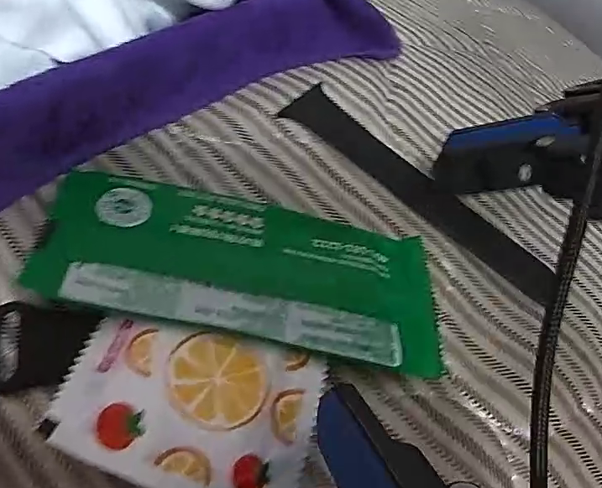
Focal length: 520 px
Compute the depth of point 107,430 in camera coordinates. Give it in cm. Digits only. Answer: 10.7
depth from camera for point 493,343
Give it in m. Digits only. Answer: 0.170
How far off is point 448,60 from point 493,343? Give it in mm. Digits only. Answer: 181
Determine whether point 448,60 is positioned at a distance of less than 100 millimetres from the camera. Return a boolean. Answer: false
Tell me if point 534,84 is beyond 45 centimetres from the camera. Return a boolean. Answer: false
